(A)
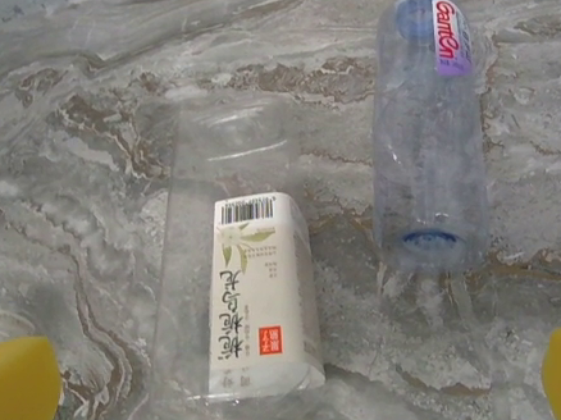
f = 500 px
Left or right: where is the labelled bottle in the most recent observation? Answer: right
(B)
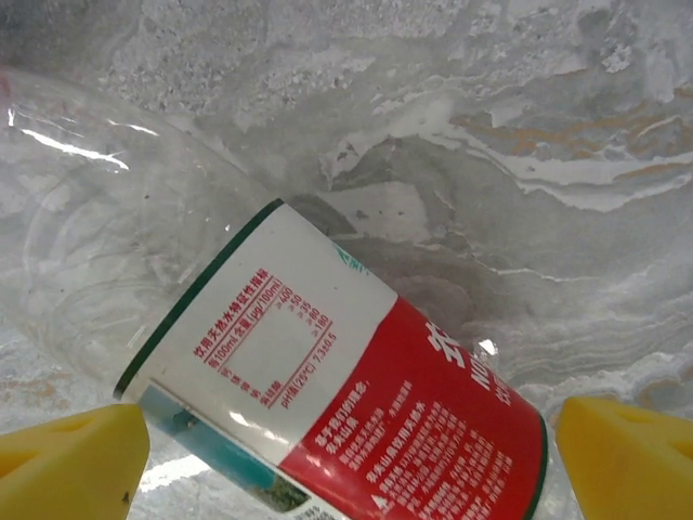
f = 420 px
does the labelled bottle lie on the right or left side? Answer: left
